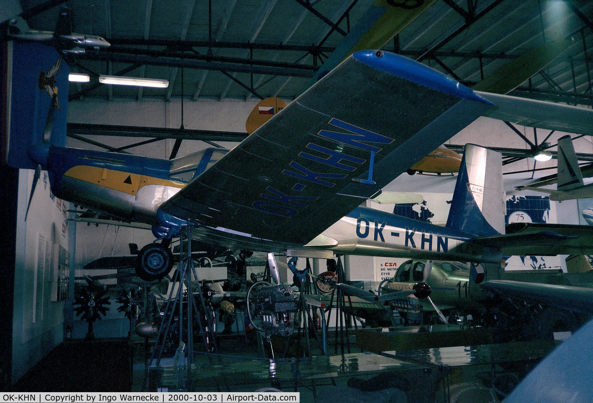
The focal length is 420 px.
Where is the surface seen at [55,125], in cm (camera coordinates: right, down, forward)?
(-338, -107, 595)

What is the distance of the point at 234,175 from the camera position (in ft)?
12.0

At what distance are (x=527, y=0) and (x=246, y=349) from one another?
34.8 ft

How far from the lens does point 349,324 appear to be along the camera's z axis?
852cm

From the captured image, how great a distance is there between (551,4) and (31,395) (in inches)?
496

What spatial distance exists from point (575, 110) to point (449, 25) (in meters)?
9.75

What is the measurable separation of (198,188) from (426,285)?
16.0ft

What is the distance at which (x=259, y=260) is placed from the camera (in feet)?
45.8

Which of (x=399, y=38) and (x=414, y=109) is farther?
(x=399, y=38)

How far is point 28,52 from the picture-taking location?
586 cm

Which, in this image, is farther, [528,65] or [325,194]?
[528,65]

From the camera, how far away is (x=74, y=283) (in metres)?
13.2

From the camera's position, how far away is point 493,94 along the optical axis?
229 centimetres

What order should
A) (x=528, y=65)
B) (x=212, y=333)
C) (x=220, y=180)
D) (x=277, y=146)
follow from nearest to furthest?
(x=277, y=146), (x=220, y=180), (x=212, y=333), (x=528, y=65)

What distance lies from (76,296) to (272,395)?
477 inches

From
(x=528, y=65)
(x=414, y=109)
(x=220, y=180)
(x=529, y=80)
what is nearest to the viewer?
(x=414, y=109)

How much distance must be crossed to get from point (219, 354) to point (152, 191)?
244cm

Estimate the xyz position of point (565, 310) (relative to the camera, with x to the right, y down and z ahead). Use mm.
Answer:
(2751, 1120, 4348)

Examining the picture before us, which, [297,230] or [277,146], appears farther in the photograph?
[297,230]

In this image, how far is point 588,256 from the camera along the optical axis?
44.2ft

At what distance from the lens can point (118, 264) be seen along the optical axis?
1279 centimetres

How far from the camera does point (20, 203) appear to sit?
607 centimetres

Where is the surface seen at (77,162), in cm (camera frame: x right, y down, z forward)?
(-270, -48, 523)
